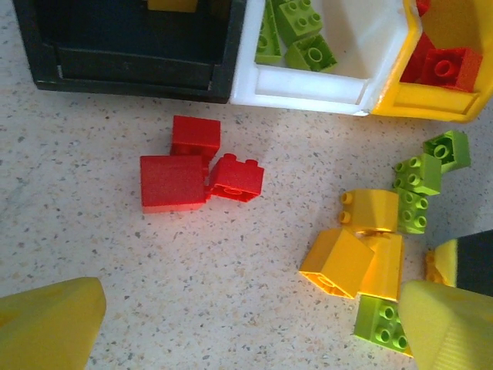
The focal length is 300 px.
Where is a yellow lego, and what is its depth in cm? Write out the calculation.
Position in the image: (336, 264)
Endpoints: (312, 248), (363, 274)
Size in pixels = √((363 − 312)² + (274 − 248)²) = 57 px
True size ≈ 4.0 cm
Distance = focal length × true size ÷ size in pixels = 300 × 4.0 ÷ 57 = 21.1 cm
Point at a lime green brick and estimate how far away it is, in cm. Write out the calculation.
Position in the image: (449, 146)
Endpoints: (443, 134), (453, 169)
Size in pixels = √((453 − 443)² + (169 − 134)²) = 36 px
True size ≈ 3.5 cm
Distance = focal length × true size ÷ size in pixels = 300 × 3.5 ÷ 36 = 29.2 cm
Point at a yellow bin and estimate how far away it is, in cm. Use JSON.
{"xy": [454, 23], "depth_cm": 29.4}
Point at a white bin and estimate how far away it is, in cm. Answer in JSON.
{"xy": [365, 31], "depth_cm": 24.1}
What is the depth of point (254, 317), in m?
0.212
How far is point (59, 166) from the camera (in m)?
0.196
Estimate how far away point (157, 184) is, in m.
0.181
